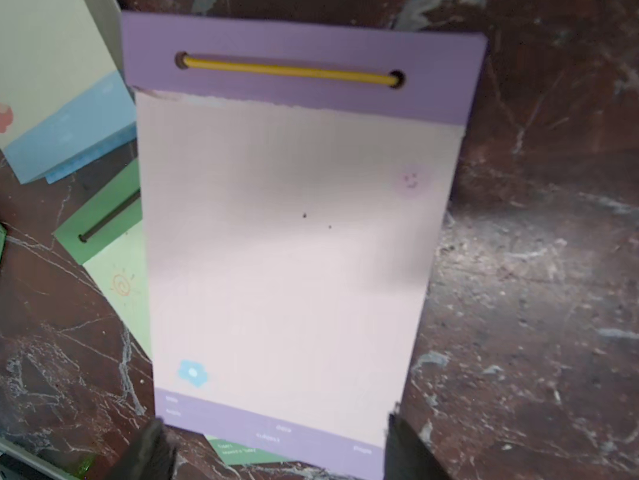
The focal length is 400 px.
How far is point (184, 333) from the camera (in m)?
0.145
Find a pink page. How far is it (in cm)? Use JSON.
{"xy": [296, 175], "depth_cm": 11.4}
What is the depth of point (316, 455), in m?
0.150
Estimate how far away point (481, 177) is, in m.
0.116
